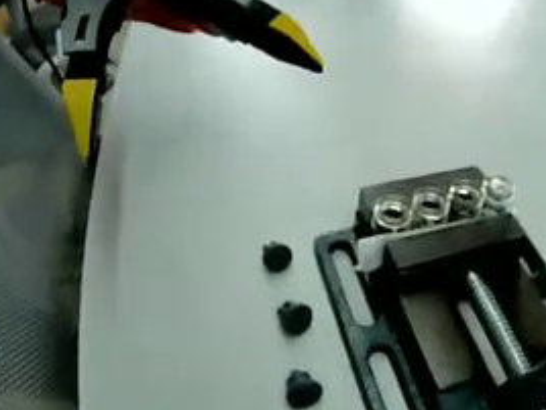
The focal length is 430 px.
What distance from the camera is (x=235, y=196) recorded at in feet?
1.027

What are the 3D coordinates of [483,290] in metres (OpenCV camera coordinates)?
(0.104, 0.042, 0.193)

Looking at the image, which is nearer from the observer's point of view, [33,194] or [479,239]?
[479,239]

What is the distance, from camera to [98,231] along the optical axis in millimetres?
304

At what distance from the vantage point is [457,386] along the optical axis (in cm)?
17.6

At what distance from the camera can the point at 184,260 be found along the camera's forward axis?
10.93 inches

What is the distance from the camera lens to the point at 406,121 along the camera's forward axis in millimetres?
358

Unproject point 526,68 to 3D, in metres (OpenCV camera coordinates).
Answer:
(0.286, -0.162, 0.419)

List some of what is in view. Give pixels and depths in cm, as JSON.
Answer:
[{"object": "vise", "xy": [465, 325], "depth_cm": 19.6}]

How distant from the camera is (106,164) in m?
0.359

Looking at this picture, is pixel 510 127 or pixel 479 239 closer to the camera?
pixel 479 239

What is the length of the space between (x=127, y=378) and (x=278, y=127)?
23.5 cm

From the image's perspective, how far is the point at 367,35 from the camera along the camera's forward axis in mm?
487

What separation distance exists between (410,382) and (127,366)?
15.7cm

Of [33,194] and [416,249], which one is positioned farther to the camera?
[33,194]

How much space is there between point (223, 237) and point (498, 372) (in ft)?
0.618

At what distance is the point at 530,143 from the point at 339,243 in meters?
0.205

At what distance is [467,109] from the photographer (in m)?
0.365
